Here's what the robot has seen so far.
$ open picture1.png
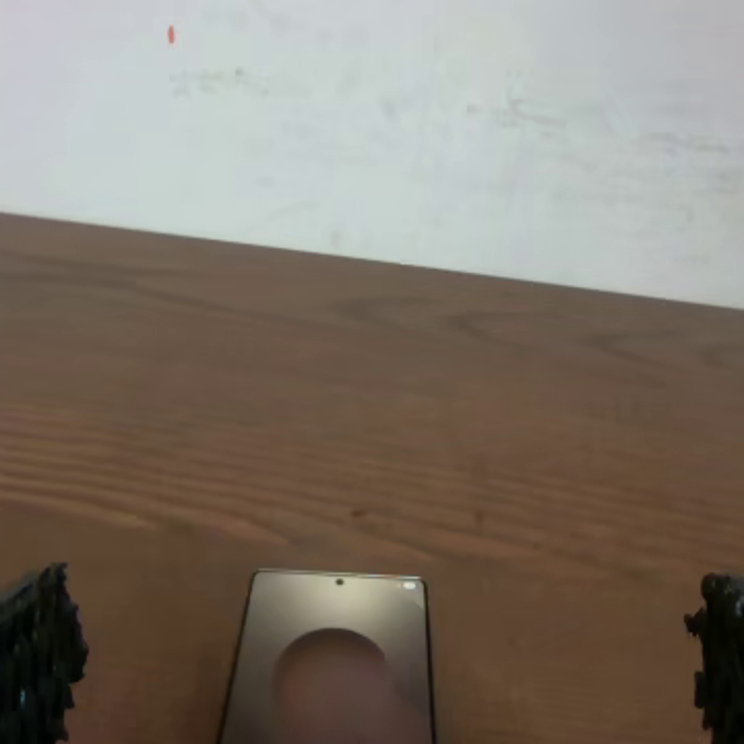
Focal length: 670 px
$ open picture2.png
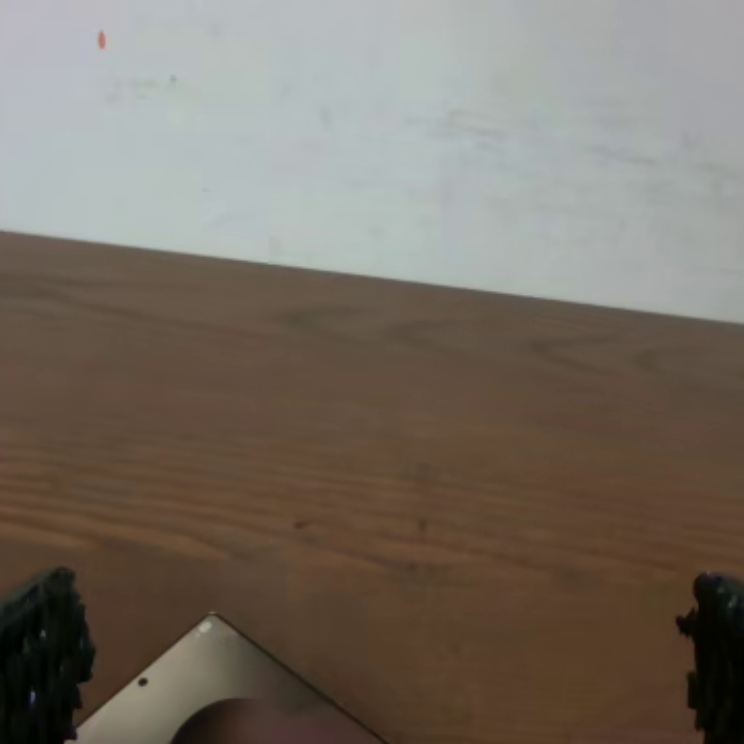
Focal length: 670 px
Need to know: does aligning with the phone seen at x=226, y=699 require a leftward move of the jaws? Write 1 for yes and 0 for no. 1
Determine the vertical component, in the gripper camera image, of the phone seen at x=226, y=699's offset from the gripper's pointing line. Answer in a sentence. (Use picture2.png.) In the gripper frame, the vertical correction needed to align with the phone seen at x=226, y=699 is 14.7 centimetres down.
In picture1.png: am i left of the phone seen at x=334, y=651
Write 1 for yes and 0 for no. 0
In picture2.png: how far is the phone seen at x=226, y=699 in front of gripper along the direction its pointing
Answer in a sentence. Along the tool axis, the phone seen at x=226, y=699 sits beyond the tool tip by 9.9 centimetres.
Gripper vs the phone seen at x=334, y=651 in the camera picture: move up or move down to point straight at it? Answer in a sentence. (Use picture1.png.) To point straight at the phone seen at x=334, y=651, the robot's hand shifts in its camera picture down.
